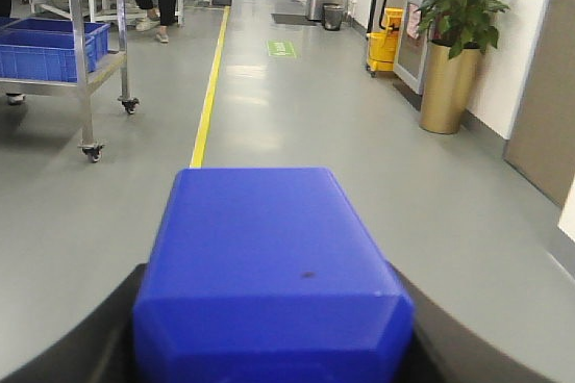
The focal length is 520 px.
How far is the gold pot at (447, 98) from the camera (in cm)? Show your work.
Real size ≈ 45.8 cm
Edges: (442, 133), (454, 58)
Size in pixels = √((454 − 442)² + (133 − 58)²) = 76 px
Distance = focal length × real size ÷ size in pixels = 520 × 45.8 ÷ 76 = 313.4 cm
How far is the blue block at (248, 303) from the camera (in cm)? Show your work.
Real size ≈ 4.7 cm
Edges: (135, 303), (410, 303)
Size in pixels = 410 − 135 = 275 px
Distance = focal length × real size ÷ size in pixels = 520 × 4.7 ÷ 275 = 8.9 cm
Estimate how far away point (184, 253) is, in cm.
10.4
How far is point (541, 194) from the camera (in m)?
2.530
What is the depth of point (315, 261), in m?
0.101
